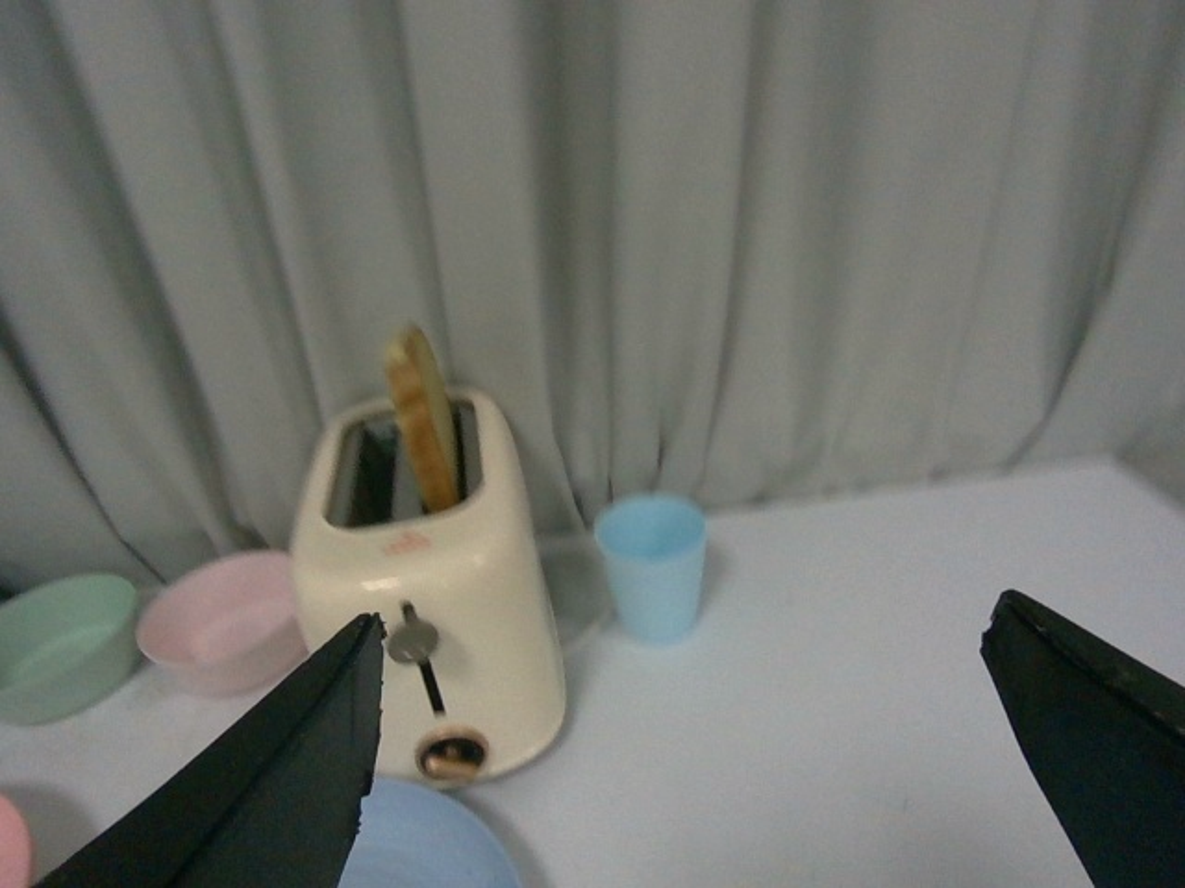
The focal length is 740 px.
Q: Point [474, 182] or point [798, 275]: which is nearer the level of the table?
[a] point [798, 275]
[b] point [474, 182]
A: [a]
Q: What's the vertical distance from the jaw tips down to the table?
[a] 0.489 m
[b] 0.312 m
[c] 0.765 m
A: [b]
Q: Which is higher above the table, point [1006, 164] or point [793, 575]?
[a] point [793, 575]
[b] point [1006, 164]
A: [b]
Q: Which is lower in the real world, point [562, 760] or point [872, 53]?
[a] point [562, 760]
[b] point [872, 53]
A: [a]
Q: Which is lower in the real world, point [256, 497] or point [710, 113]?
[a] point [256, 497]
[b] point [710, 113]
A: [a]
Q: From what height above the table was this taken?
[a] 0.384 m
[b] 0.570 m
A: [a]
